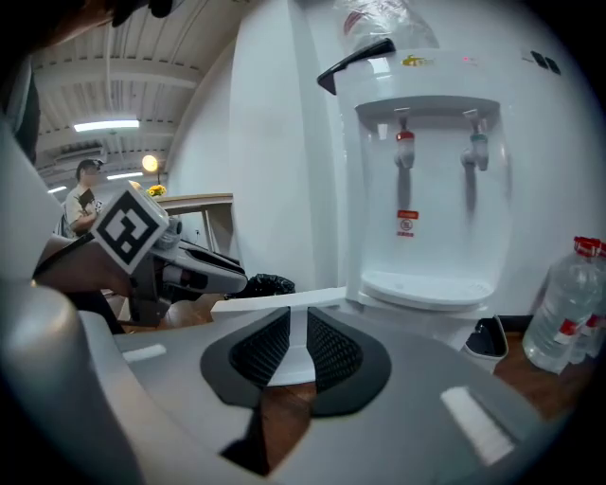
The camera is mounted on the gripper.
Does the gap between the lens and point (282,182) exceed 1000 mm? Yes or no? no
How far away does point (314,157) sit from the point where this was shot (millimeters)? 482 mm
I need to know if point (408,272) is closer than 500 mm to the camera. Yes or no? yes
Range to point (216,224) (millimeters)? 1574 mm
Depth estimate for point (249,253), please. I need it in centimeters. 76.8 cm
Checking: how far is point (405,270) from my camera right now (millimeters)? 217 mm
